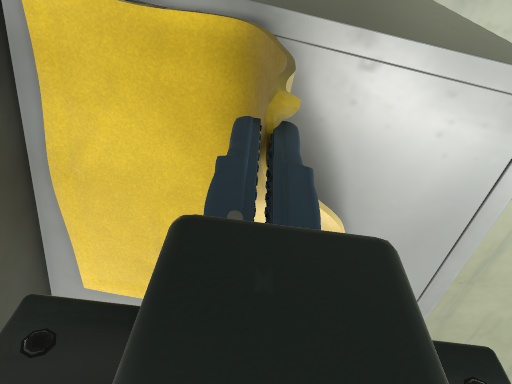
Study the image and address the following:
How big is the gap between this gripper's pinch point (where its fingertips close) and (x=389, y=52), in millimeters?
143

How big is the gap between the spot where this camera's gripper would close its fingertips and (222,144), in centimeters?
15.0

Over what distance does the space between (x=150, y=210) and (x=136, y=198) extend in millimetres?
17

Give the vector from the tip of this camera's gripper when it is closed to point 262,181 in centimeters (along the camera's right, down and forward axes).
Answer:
(-0.1, 2.0, 1.3)

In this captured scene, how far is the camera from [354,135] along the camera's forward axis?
29.2 cm

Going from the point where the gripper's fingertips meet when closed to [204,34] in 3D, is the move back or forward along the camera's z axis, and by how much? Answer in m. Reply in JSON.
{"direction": "forward", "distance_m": 0.100}

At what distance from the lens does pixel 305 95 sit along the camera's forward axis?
28.3 centimetres

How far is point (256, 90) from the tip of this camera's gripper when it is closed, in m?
0.116

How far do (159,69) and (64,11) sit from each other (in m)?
0.078

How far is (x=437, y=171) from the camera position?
296 mm

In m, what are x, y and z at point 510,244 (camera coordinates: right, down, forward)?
(0.871, 0.180, 1.295)

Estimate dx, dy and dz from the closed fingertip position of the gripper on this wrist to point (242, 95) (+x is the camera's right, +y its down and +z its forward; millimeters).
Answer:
(-14, -48, 119)

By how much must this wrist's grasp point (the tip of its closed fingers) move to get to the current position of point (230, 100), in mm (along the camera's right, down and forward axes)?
(-23, -46, 124)

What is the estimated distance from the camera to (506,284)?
1.388 m

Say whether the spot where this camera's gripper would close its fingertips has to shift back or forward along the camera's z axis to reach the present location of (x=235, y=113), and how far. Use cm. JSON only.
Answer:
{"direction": "forward", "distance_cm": 12.9}

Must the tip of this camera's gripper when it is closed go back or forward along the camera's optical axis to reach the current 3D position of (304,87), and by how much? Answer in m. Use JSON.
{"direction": "forward", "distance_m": 0.113}

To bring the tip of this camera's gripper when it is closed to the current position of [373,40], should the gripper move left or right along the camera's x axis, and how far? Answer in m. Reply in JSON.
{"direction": "right", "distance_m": 0.075}

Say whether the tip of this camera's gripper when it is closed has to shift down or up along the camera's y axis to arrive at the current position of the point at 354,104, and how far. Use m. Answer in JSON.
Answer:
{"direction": "up", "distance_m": 0.040}

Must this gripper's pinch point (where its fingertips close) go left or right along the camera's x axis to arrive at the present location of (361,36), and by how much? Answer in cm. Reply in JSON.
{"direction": "right", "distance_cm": 6.7}

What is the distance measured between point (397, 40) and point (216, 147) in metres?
0.156
